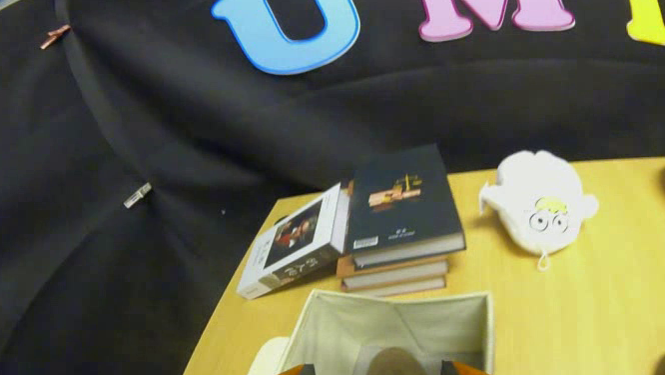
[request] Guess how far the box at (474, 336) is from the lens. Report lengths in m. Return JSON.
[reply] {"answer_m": 0.289}
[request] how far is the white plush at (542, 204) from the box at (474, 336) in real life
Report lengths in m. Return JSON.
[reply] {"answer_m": 0.255}
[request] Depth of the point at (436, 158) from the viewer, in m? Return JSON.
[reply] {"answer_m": 0.589}
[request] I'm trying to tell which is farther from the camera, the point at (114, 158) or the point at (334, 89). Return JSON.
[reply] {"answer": "point at (114, 158)"}
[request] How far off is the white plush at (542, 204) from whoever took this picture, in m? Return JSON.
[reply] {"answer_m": 0.410}
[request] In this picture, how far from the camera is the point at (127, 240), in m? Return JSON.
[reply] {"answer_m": 0.837}
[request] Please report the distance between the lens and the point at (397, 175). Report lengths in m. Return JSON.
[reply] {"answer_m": 0.584}
